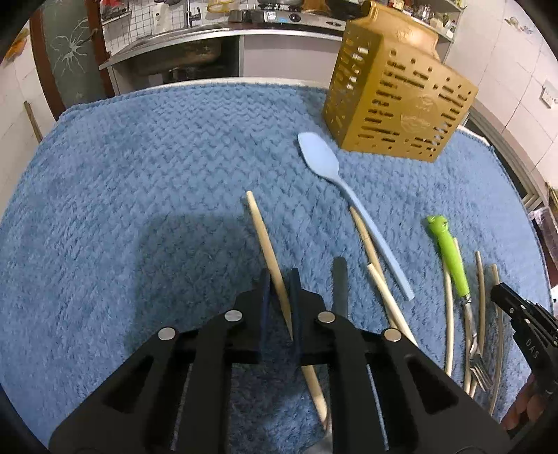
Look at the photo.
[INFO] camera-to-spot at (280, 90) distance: 266 mm
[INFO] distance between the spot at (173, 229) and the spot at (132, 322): 75 mm
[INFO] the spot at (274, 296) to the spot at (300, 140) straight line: 139 mm
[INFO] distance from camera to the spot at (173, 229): 145 mm
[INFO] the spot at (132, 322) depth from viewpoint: 107 mm
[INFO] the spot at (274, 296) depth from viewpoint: 128 mm
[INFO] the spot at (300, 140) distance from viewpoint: 190 mm
